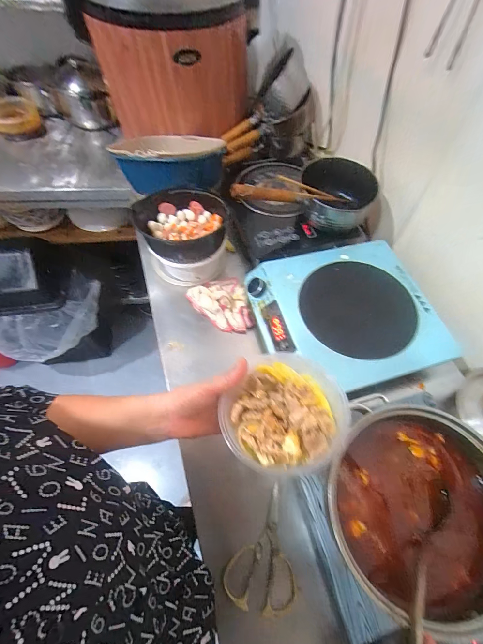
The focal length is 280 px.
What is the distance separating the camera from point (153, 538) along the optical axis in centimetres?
26.3

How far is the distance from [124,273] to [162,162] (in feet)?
2.496

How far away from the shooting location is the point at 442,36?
475 mm

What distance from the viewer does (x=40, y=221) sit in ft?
3.787

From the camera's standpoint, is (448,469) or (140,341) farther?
(140,341)

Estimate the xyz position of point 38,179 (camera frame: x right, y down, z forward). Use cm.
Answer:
(-58.9, -40.2, 96.7)

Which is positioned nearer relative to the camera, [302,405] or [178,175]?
[302,405]

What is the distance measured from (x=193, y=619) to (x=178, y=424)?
7.64 inches

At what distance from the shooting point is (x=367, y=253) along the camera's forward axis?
0.637 metres

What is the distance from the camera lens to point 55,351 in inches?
45.83

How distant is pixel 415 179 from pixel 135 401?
0.728m

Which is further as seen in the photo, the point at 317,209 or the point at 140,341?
the point at 140,341

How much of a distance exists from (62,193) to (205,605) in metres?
1.101

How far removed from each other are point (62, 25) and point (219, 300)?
0.991m

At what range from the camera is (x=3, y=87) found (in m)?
1.145

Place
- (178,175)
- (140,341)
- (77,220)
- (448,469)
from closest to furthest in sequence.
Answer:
(448,469) < (178,175) < (77,220) < (140,341)

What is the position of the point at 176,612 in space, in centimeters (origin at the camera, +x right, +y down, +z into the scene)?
(-6.2, 29.1, 24.5)

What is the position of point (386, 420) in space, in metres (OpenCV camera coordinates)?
(0.213, 0.147, 0.364)

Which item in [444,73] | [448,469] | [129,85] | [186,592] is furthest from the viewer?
[129,85]

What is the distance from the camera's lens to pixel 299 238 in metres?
0.685

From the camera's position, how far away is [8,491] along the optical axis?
0.636 ft

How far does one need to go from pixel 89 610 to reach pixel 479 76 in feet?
2.783

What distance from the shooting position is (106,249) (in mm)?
1252
